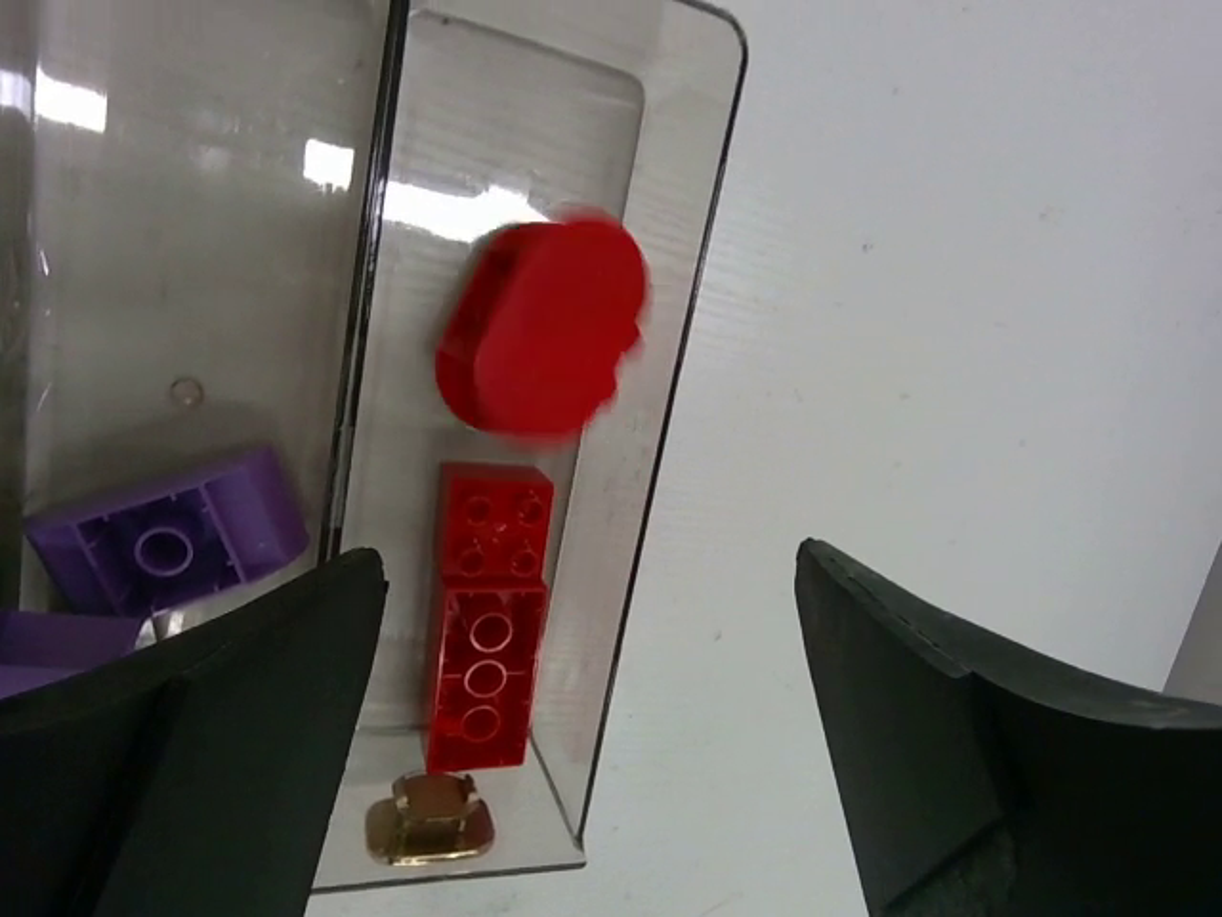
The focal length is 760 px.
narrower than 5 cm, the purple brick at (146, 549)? yes
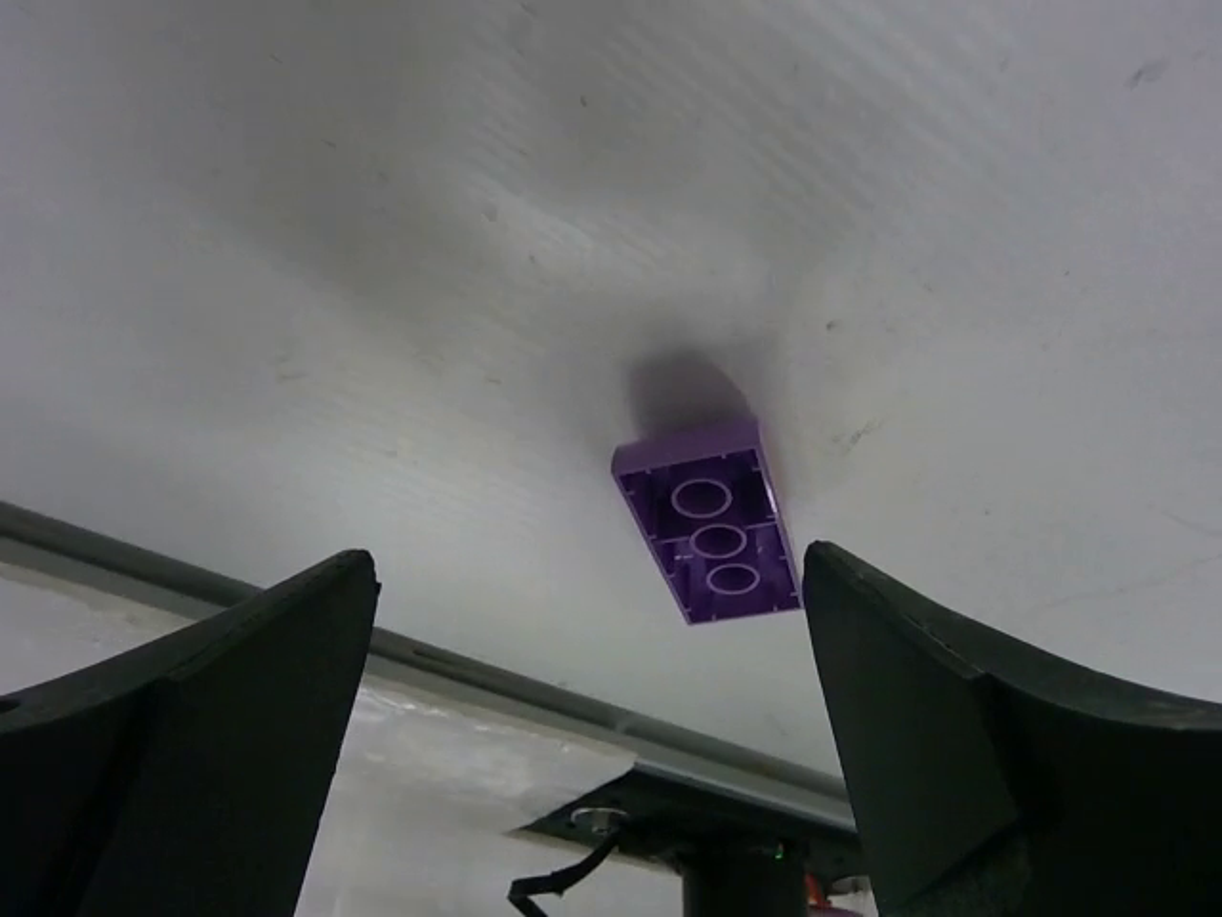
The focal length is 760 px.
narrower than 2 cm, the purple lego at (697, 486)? no
